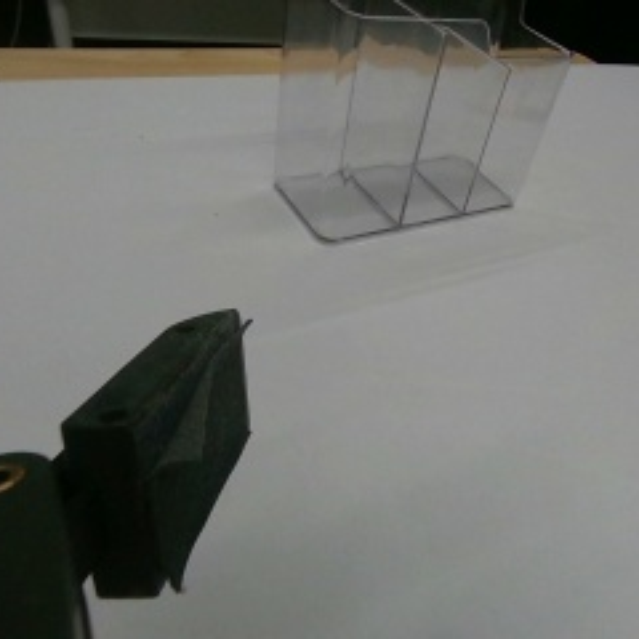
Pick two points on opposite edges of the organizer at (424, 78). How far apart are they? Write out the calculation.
Physical size ≈ 13.4 cm
Opposite edges: (278, 121), (547, 121)
Size in pixels = 547 - 278 = 269 px
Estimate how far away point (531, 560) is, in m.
0.172
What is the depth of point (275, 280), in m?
0.241
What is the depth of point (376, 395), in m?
0.207
